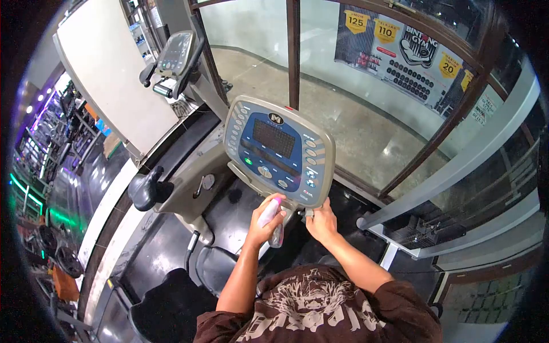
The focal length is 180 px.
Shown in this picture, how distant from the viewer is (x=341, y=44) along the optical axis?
6.625 ft

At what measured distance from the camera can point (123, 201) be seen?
4.702 feet

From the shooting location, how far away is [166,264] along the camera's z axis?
1.393 metres

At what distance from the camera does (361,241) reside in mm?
1495

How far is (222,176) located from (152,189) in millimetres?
713

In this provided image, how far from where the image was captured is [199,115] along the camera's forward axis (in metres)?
1.809

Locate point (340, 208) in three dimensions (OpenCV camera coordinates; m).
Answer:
(0.545, 0.338, 1.577)

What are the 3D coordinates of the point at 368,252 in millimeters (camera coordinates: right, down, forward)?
(839, 773, 1447)

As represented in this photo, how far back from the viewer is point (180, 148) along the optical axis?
165.5cm

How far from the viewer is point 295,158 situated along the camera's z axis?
1.405 feet

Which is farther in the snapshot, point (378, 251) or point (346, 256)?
point (378, 251)

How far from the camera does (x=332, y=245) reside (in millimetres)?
459

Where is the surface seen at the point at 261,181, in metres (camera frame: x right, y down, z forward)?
(-0.064, 0.025, 0.537)

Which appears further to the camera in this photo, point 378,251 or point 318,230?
point 378,251

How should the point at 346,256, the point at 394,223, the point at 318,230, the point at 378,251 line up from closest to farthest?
the point at 346,256 < the point at 318,230 < the point at 394,223 < the point at 378,251

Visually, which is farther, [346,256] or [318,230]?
[318,230]

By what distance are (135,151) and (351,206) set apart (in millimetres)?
2276

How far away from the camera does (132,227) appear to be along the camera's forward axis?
5.095ft

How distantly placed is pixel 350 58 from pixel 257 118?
8.507ft

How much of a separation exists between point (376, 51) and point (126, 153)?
3640mm

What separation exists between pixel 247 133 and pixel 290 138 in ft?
0.471

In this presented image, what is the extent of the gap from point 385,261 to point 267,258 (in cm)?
109.0

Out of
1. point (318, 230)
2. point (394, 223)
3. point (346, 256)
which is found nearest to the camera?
point (346, 256)
